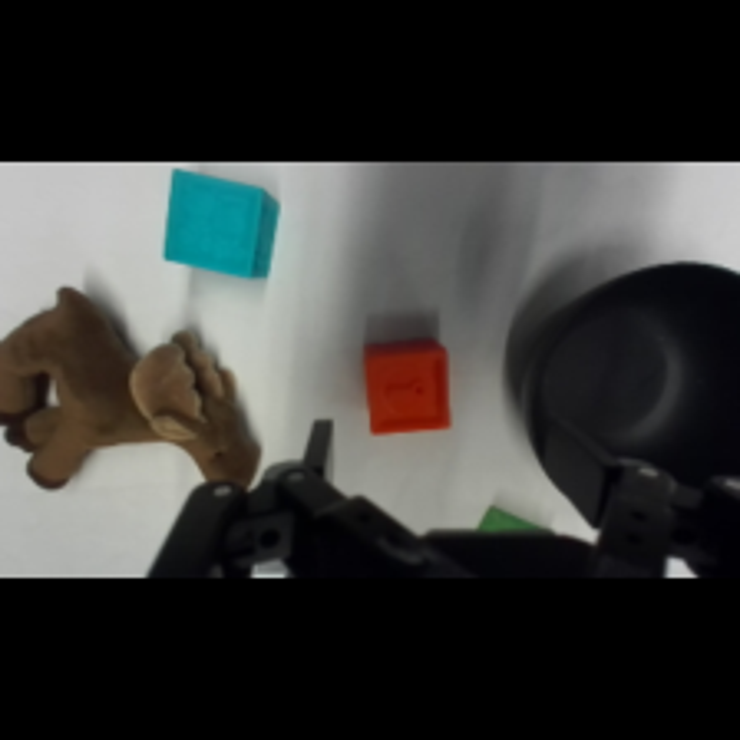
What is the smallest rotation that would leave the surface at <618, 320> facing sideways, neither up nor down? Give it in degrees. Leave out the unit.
84

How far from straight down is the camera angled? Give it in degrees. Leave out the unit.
12

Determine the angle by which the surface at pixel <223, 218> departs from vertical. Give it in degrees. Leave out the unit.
85

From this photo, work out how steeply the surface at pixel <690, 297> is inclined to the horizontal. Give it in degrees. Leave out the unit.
69

